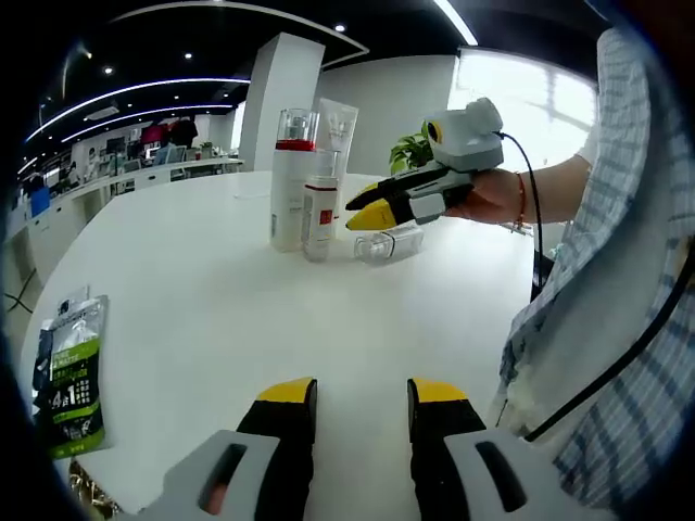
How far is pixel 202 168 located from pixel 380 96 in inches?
94.78

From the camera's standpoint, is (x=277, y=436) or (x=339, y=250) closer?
(x=277, y=436)

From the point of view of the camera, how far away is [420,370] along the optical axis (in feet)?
0.45

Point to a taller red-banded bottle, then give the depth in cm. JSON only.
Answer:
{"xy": [287, 191], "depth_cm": 22.5}

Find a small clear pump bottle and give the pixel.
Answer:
(316, 218)

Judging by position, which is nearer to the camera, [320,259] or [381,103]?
[320,259]

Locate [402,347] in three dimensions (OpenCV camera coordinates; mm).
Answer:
(32, 52, 155)

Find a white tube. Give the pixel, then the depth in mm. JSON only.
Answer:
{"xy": [335, 130], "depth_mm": 231}

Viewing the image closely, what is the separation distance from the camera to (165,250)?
210mm

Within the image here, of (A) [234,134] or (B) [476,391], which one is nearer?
(B) [476,391]

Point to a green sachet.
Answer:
(71,373)

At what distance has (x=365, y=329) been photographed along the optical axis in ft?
0.55

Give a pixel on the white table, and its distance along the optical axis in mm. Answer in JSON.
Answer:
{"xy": [197, 292], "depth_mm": 163}

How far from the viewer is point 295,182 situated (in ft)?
0.72

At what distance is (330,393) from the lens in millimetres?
115

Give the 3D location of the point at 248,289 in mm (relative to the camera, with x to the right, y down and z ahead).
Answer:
(-94, 13, 182)

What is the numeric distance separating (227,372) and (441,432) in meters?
0.12

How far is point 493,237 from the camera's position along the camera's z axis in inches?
21.01

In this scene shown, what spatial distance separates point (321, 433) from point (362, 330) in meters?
0.08

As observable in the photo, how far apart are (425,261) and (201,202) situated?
46.5 cm

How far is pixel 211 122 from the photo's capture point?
3.68 meters

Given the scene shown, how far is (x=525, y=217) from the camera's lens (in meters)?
0.21
